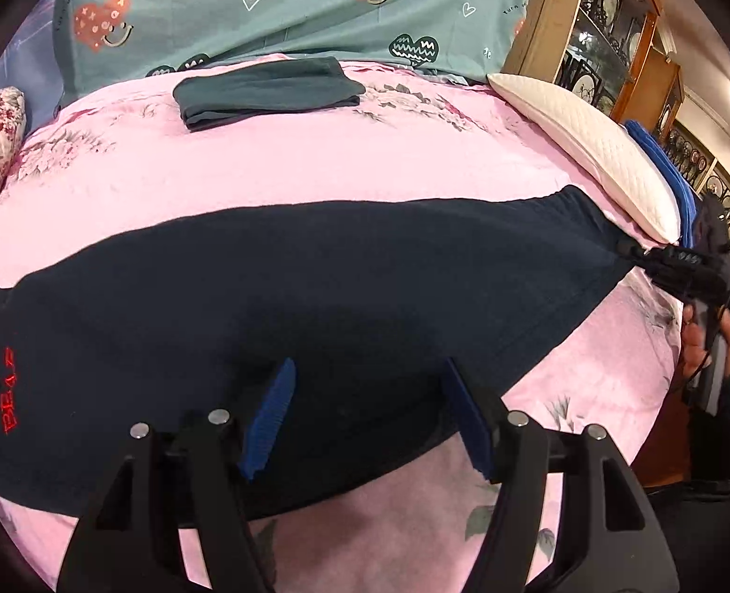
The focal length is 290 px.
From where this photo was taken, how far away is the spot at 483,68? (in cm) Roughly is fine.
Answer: 60
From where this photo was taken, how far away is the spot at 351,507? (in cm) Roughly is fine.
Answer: 9
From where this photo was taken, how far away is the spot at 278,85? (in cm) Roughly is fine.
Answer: 31
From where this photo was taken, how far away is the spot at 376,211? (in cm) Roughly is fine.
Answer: 18
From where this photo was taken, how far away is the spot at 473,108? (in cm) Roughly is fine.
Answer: 53
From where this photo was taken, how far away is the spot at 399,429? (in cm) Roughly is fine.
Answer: 11
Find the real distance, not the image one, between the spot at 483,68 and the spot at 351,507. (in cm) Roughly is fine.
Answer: 98
